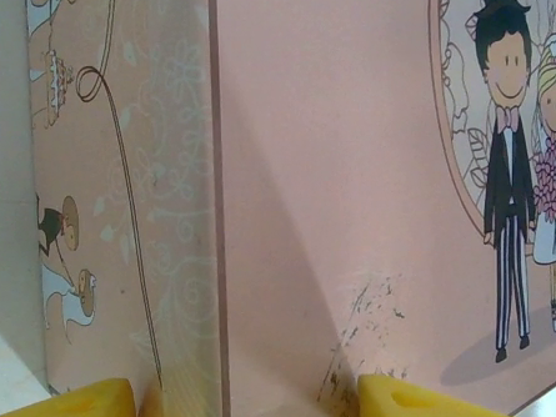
Range to point column 108, row 40, in inches? Roughly is fine.
Roughly 3 in from the viewpoint.
how far away is point column 356, row 211 from the camera in this shot
I need it in inches. Roughly is fine.
Its depth is about 4 in.
Point column 314, row 196 and point column 472, row 348: which of them is farther from the lens?
Farther: point column 472, row 348
